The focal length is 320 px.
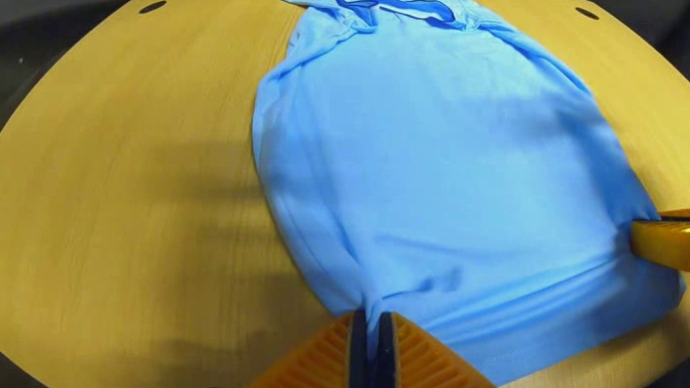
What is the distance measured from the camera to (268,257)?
0.535 feet

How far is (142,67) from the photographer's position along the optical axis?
27.8 cm

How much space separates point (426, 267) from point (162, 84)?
0.940 ft

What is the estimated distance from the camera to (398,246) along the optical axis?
158mm

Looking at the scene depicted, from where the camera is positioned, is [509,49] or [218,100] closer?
[218,100]

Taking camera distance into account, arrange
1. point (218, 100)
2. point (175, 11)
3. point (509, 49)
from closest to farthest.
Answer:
1. point (218, 100)
2. point (509, 49)
3. point (175, 11)

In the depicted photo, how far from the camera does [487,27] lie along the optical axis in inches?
11.23

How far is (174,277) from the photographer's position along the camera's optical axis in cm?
15.7

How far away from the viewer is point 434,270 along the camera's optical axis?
0.15m

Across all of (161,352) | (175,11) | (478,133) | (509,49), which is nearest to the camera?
(161,352)

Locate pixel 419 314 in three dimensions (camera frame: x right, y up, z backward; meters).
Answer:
(0.033, -0.063, -0.136)

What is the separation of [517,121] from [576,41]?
0.910 ft

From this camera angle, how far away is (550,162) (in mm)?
186

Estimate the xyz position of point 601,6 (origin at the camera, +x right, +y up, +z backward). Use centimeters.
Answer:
(62.1, 53.0, -46.4)

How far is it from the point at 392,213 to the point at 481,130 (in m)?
0.10

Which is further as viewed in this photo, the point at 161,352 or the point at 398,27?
the point at 398,27

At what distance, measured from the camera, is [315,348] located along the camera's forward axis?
10.7 cm

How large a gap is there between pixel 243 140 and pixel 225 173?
3.1cm

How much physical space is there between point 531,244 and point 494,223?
2.5 centimetres

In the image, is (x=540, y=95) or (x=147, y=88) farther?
(x=147, y=88)

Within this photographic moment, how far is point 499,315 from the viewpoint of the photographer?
0.13m

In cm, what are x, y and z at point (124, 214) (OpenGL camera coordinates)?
(-14.9, -1.7, -18.0)

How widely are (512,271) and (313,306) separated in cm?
10.1
